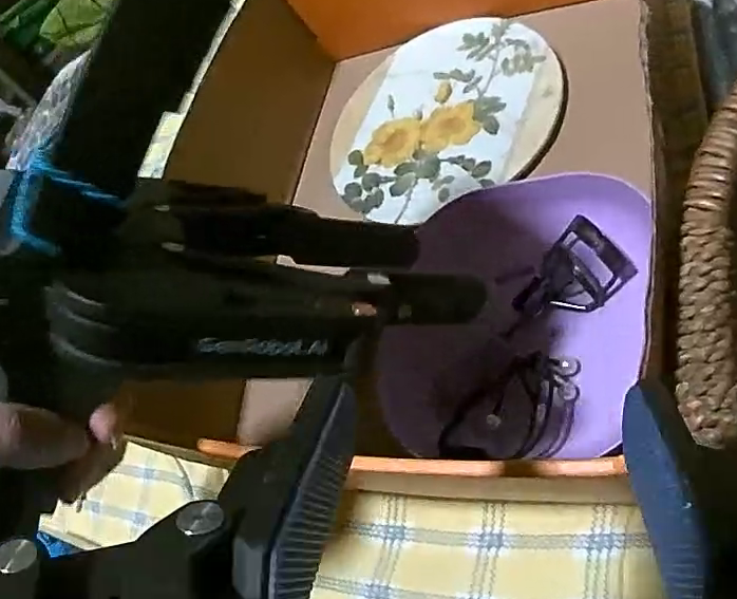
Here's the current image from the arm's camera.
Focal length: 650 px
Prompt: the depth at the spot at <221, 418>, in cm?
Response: Roughly 35.1 centimetres from the viewpoint.

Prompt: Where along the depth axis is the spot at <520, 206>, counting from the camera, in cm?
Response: I'd estimate 29.4 centimetres.

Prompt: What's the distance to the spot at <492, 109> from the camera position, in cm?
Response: Roughly 34.6 centimetres from the viewpoint.

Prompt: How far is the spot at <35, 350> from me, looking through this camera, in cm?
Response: The depth is 15.8 centimetres.

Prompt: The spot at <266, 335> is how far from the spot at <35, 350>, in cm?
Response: My estimate is 6.4 centimetres.

